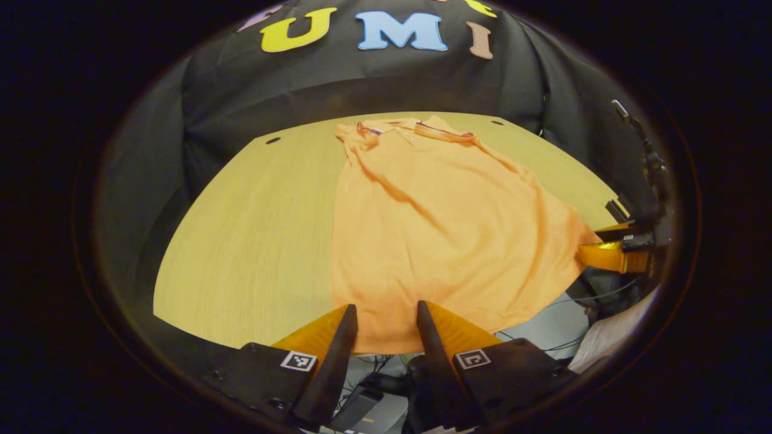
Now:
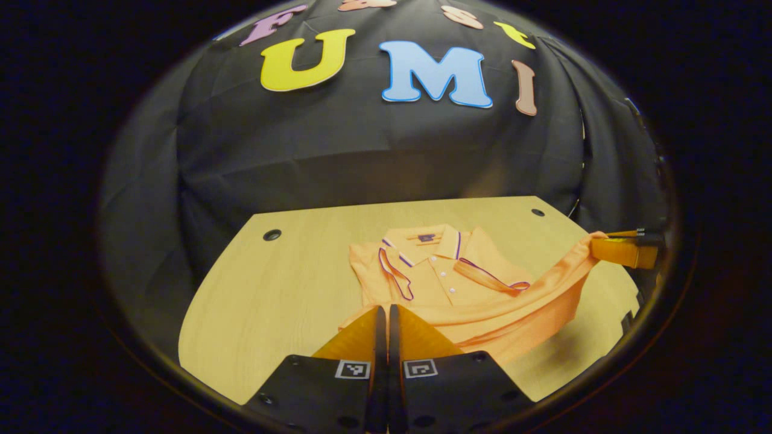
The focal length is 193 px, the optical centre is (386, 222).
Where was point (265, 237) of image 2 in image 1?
[267, 143]
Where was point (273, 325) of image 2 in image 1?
[276, 171]
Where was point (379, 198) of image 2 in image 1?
[359, 114]
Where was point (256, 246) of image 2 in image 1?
[258, 149]
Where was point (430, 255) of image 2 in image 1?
[396, 127]
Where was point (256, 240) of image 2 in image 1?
[258, 146]
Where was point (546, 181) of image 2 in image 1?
[507, 107]
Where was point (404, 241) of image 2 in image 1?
[376, 123]
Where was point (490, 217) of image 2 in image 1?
[449, 121]
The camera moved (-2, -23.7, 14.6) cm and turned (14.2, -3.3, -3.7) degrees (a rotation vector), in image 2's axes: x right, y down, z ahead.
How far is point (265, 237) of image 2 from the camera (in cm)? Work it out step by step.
Match in image 1: (267, 143)
Lens distortion: too large to triangulate
Depth by eye ≈ 46.3 cm
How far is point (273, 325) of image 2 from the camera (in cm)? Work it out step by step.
Match in image 1: (276, 171)
Lens distortion: too large to triangulate
Depth by eye ≈ 23.5 cm
